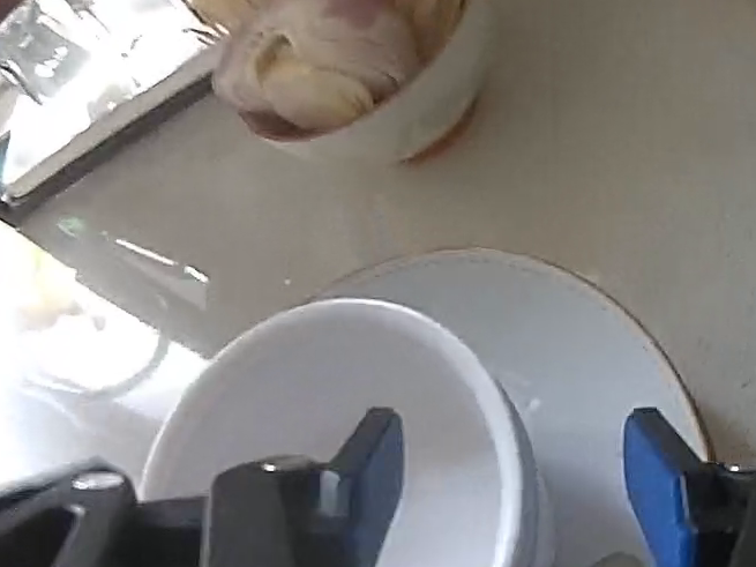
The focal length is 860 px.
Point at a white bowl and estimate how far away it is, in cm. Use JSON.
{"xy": [402, 127], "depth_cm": 31.8}
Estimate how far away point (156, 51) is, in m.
0.50
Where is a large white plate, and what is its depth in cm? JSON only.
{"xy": [568, 357], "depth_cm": 24.5}
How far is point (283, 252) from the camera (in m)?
0.38
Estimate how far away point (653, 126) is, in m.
0.33
